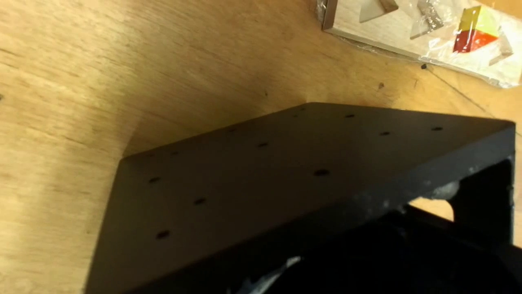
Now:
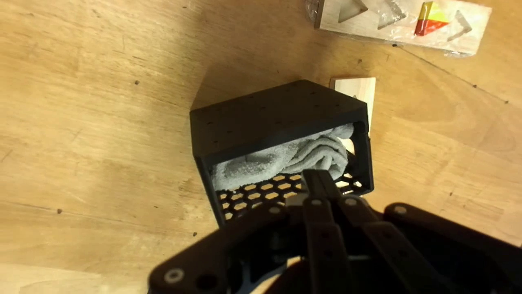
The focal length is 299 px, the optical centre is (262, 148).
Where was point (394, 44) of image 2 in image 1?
[424, 64]
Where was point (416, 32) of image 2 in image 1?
[457, 48]
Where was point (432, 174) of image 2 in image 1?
hidden
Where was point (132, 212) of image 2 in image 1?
out of view
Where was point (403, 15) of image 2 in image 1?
[441, 23]
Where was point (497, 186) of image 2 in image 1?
out of view
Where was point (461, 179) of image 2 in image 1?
hidden
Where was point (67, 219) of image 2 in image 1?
out of view
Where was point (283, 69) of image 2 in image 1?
[275, 90]
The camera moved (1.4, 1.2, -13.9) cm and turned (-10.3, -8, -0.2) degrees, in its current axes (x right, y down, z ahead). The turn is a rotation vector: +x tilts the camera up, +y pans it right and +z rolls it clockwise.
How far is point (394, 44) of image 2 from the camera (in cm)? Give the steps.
Match in image 1: (424, 64)
Lens distortion: small
With the camera's turn undone = (424, 64) rotated by (10.3, 8, 0.2) degrees = (499, -9)
Disparity in x = 499 - 394 = 105 px
Pixels from centre = 499 - 262 = 237 px
Depth = (focal length * move right - pixels from centre * move ahead) / disparity = (299 * 1.4 - 237 * (-13.9)) / 105 = (418.6 - (-3294.3)) / 105 = 3712.9 / 105 = 35.4 cm
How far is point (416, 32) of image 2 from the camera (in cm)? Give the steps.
Match in image 1: (457, 48)
Lens distortion: small
With the camera's turn undone = (457, 48) rotated by (10.3, 8, 0.2) degrees = (545, -32)
Disparity in x = 545 - 416 = 129 px
Pixels from centre = 545 - 262 = 283 px
Depth = (focal length * move right - pixels from centre * move ahead) / disparity = (299 * 1.4 - 283 * (-13.9)) / 129 = (418.6 - (-3933.7)) / 129 = 4352.3 / 129 = 33.7 cm
